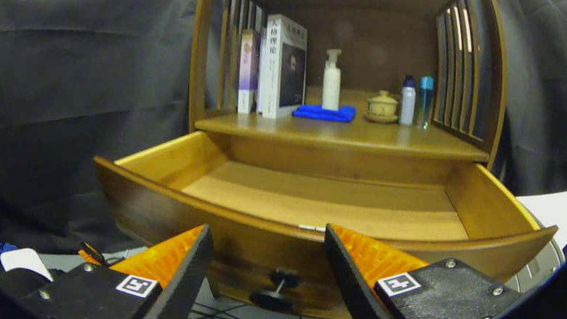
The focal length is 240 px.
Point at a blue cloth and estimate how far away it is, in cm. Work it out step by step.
Location: (310, 111)
Edge pixels: (293, 113), (355, 114)
Size in pixels = √((355 - 293)² + (114 - 113)²) = 62 px
True size ≈ 14.7 cm
Distance = focal length · true size / size in pixels = 240 · 14.7 / 62 = 56.9 cm
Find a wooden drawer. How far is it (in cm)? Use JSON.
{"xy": [265, 188], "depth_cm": 40.9}
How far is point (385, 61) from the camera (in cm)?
60.3
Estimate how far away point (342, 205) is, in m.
0.356
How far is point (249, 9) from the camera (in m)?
0.578
